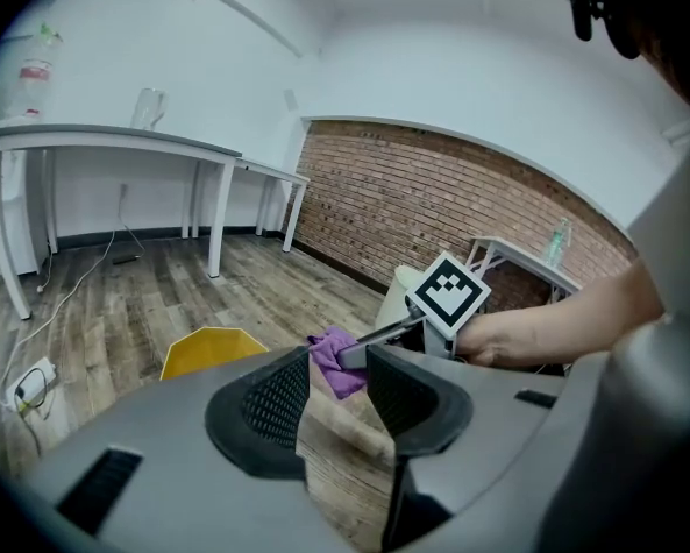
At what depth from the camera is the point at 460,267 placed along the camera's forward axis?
0.164 m

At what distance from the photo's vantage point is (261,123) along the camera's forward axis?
46.44 inches

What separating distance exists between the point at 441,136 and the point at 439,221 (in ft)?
2.299

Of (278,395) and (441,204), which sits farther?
(441,204)

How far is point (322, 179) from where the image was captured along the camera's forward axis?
63.10 inches

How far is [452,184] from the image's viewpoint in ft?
3.711

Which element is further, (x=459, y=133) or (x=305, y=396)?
(x=459, y=133)

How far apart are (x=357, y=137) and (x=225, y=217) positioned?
1495 millimetres

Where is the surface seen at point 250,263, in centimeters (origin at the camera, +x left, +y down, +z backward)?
(73.5, -9.3, -126.1)

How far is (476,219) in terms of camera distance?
1.113 m

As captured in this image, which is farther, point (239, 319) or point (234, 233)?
point (234, 233)

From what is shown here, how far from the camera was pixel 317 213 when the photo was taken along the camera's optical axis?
5.634 ft

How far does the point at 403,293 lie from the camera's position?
2.855ft

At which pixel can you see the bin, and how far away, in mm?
[211, 352], 367 mm

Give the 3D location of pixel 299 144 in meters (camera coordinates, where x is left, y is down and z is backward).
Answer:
(0.491, -1.446, -1.594)

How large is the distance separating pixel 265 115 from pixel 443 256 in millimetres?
1961

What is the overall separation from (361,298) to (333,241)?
2.154 ft

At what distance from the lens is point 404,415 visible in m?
0.077
